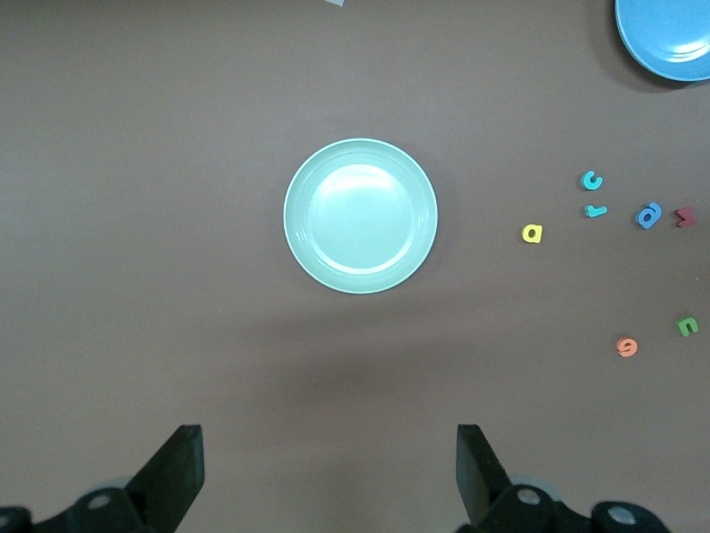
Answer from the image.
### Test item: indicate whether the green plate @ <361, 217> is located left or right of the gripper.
Right

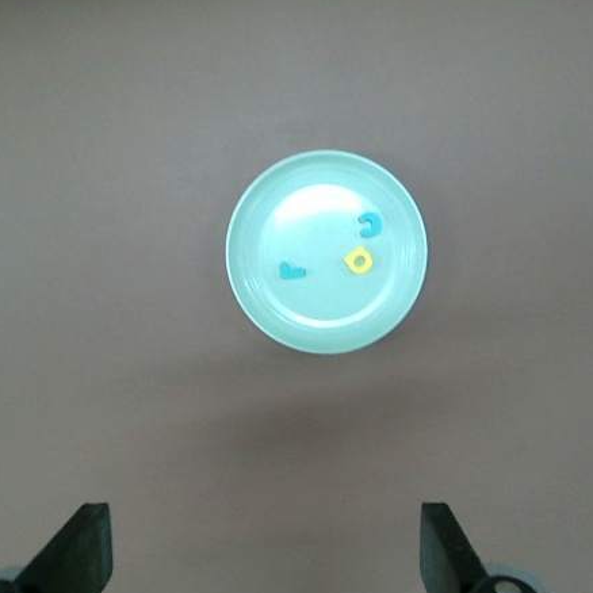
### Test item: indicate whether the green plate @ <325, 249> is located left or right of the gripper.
Right

